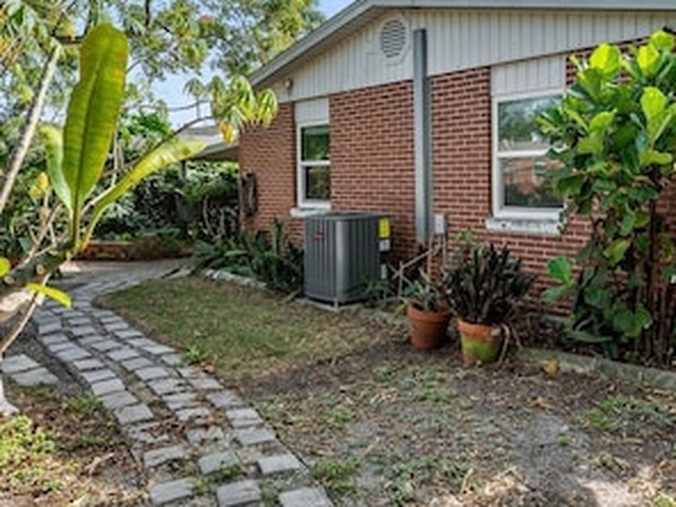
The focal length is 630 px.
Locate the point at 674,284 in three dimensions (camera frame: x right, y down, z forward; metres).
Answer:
(2.59, 0.24, 4.48)

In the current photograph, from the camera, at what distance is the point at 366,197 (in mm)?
8140

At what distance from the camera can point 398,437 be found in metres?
3.77

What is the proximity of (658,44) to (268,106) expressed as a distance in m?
2.81

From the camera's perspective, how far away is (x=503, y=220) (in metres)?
6.28

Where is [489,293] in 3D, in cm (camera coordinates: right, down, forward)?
(127, 32, 509)

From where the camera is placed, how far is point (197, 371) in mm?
5332

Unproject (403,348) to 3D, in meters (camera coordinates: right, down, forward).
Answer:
(0.62, 0.83, 5.70)

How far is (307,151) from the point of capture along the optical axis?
9514 mm

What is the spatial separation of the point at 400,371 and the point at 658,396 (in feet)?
6.35

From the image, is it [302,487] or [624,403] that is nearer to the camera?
[302,487]

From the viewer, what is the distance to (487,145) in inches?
251

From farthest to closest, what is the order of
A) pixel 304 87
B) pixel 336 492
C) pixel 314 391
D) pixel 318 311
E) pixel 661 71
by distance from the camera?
1. pixel 304 87
2. pixel 318 311
3. pixel 314 391
4. pixel 661 71
5. pixel 336 492

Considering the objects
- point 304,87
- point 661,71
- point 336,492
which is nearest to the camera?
point 336,492

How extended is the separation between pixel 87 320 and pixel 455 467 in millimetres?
5197

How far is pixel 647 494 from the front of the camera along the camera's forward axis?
9.49ft

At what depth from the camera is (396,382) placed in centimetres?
478

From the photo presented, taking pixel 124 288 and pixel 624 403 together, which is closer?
pixel 624 403

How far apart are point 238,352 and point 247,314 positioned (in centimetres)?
167

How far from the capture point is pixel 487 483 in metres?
3.13

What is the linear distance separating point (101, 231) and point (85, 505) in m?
11.8

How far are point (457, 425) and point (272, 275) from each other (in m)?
5.29

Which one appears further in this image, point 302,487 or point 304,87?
point 304,87
